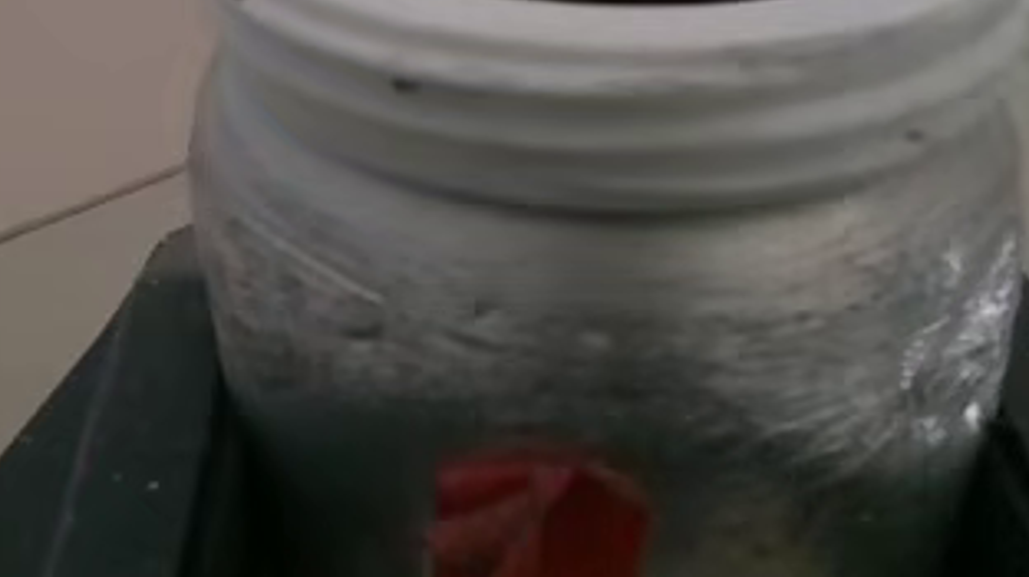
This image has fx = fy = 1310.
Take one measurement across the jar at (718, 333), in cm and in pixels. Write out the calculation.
True size ≈ 3.9 cm
Edge pixels: (216, 321), (1007, 341)
Apparent size = √((1007 − 216)² + (341 − 321)²) = 791 px
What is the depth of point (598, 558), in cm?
5.9
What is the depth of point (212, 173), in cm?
6.3
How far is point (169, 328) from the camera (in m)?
0.073
